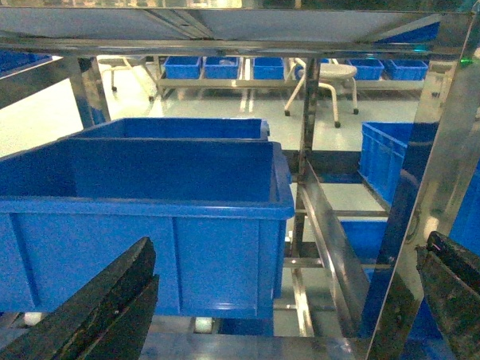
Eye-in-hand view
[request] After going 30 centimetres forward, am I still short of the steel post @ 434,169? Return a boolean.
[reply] false
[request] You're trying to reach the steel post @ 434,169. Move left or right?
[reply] The lateral correction needed for the steel post @ 434,169 is to the right.
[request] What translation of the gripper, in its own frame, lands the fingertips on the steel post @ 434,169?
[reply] Measured from the fingertips in gripper coordinates, the steel post @ 434,169 lies 12.2 centimetres right, 4.9 centimetres down and 13.6 centimetres forward.
